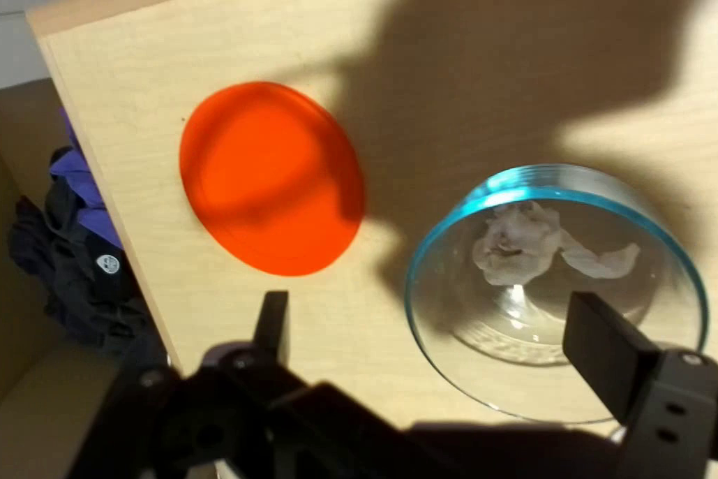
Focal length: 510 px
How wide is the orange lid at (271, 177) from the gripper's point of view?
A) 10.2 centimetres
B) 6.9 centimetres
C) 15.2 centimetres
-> C
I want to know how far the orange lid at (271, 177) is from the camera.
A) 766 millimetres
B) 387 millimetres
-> B
